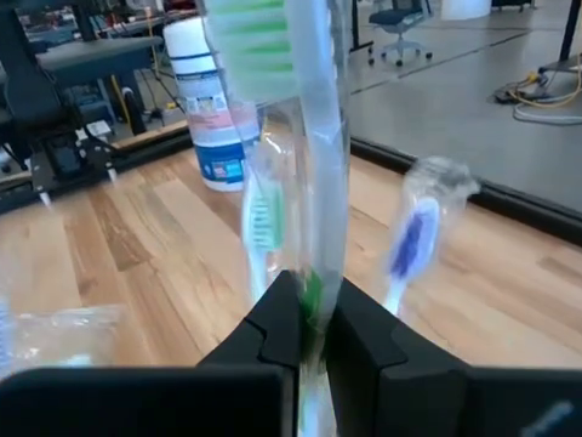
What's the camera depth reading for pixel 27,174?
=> 28.0 inches.
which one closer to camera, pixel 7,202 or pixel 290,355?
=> Pixel 290,355.
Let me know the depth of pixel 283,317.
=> 3.0 inches.
